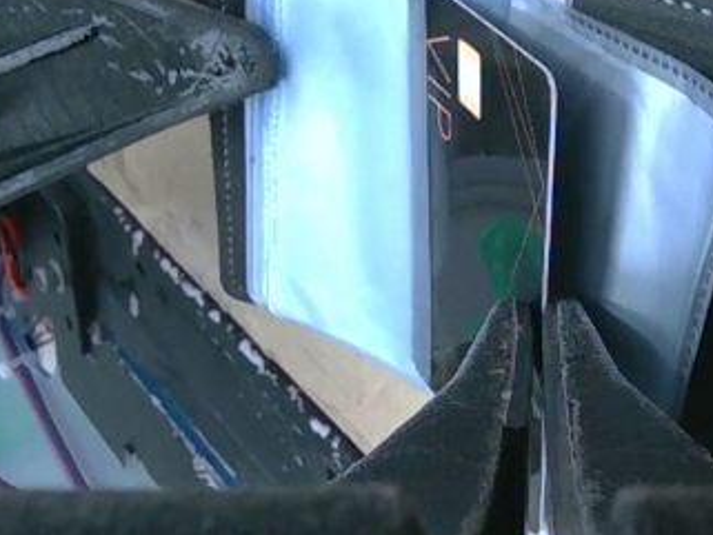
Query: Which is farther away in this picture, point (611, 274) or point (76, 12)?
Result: point (76, 12)
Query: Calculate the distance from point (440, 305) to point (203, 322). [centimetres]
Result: 14.7 cm
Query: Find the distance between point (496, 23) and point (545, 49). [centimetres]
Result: 1.1 cm
